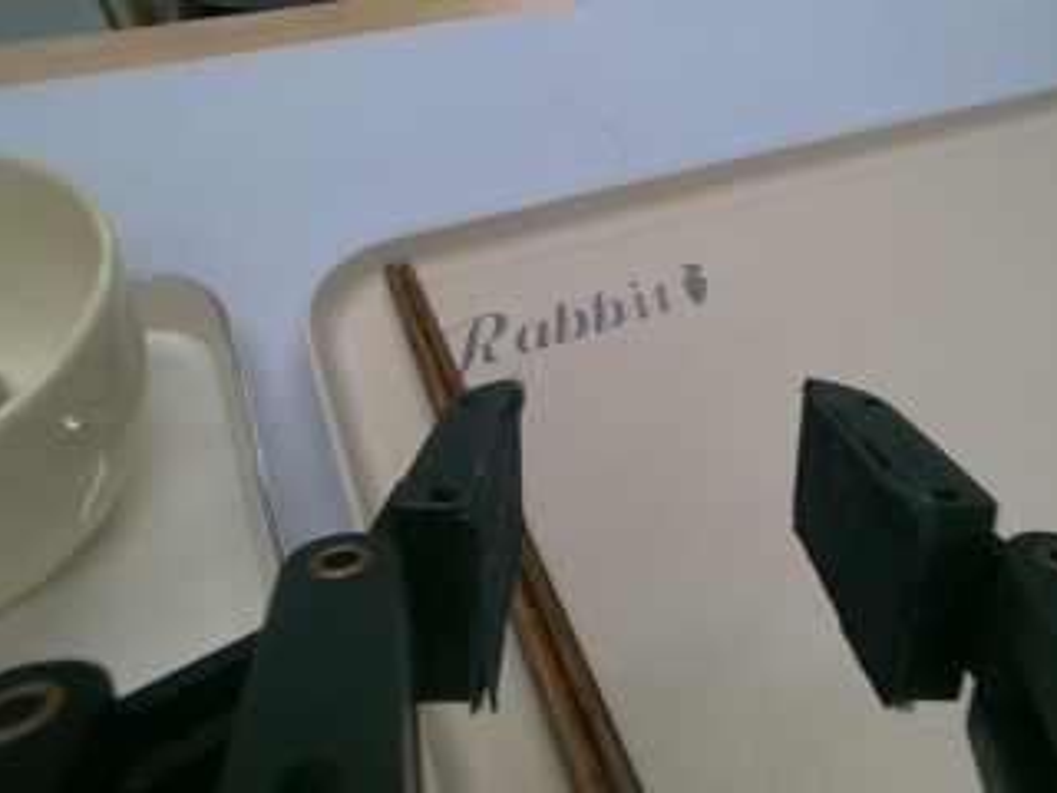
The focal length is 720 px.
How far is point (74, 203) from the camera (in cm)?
16.1
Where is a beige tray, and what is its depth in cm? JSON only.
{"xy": [1009, 262], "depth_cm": 26.2}
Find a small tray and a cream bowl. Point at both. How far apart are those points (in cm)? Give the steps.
Small tray: at (156, 593), depth ≈ 16.9 cm
Cream bowl: at (8, 279), depth ≈ 18.4 cm
Gap in the image plane ≈ 9.1 cm
Depth gap = 18.4 - 16.9 = 1.5 cm
Straight-line distance = sqrt(gap in the image plane^2 + depth gap^2) = sqrt(9.1^2 + 1.5^2) = 9.2 cm
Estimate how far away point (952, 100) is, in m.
0.341
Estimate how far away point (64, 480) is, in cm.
14.0
